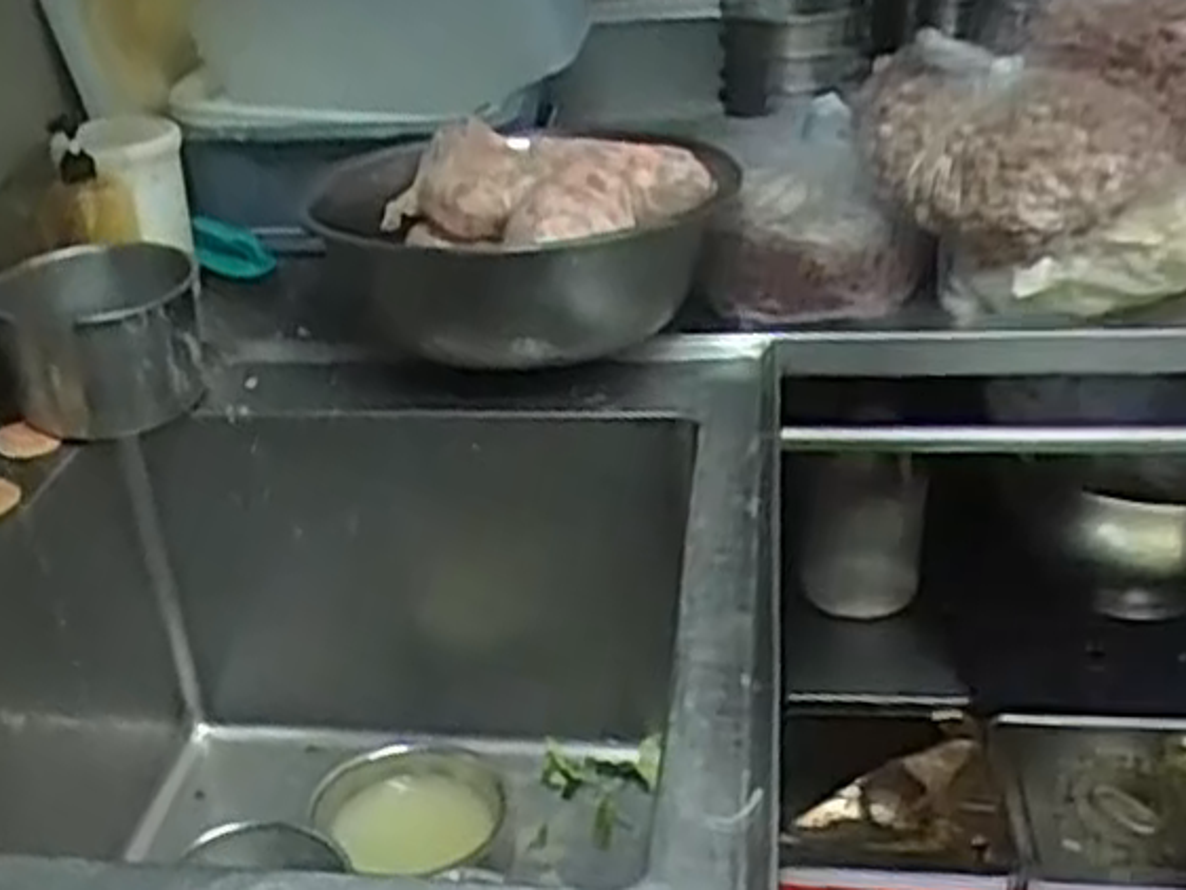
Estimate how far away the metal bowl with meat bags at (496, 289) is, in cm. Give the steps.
Endpoints: (303, 214), (740, 184)
Actual size ≈ 38.2 cm
Size in the image = √((740 - 303)² + (214 - 184)²) = 438 px
Focal length ≈ 1410 px
Distance from the camera = focal length · actual size / size in the image = 1410 · 38.2 / 438 = 123.0 cm
